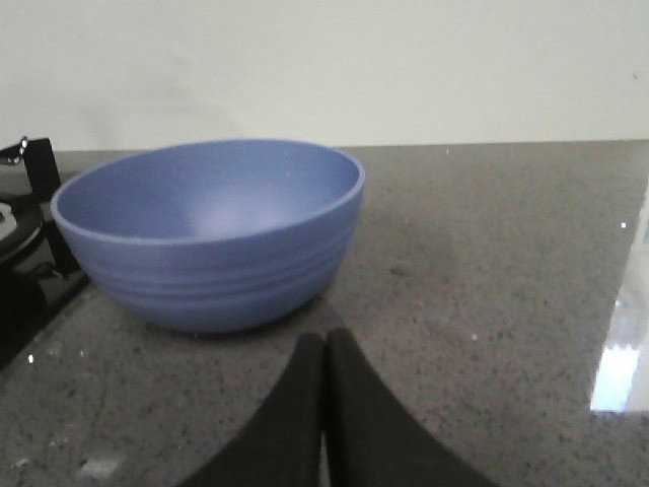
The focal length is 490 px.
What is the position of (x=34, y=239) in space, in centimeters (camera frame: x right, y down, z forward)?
(-20.2, 0.5, 34.4)

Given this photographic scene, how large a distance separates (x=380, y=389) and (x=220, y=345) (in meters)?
0.17

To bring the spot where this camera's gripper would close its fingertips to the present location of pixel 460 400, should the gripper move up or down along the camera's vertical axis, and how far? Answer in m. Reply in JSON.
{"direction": "down", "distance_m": 0.037}

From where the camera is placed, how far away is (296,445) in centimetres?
7.0

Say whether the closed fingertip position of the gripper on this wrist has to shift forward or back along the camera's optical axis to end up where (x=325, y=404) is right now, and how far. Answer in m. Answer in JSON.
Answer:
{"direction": "back", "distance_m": 0.030}

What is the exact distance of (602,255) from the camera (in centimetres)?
31.6

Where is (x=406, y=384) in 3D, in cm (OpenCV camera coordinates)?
(3.3, 6.5, 21.4)

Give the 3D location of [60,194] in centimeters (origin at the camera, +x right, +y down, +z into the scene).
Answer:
(-12.3, -1.8, 23.0)

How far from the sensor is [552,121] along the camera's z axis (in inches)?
21.83

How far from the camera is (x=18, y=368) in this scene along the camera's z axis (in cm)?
23.2

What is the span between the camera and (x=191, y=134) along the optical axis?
579mm

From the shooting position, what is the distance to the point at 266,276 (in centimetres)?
20.1

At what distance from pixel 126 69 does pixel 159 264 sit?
43.9cm

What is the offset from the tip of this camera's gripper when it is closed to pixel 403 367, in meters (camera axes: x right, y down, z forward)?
(0.033, 0.029, 0.106)

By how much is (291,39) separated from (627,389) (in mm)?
450

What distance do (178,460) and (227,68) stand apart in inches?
17.78

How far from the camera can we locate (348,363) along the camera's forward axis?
0.10 metres

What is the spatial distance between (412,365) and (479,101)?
0.40 meters

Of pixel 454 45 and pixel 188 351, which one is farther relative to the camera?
pixel 454 45

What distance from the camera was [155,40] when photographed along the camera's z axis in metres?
0.54

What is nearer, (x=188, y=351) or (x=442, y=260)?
(x=188, y=351)

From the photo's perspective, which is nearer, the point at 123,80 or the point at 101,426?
the point at 101,426

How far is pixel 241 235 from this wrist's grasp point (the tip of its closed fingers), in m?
0.08

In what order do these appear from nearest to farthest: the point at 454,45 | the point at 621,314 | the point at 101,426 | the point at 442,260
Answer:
the point at 101,426, the point at 621,314, the point at 442,260, the point at 454,45

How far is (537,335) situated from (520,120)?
1.234 ft

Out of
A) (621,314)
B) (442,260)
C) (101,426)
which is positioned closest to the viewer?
(101,426)

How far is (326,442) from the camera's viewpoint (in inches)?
4.02
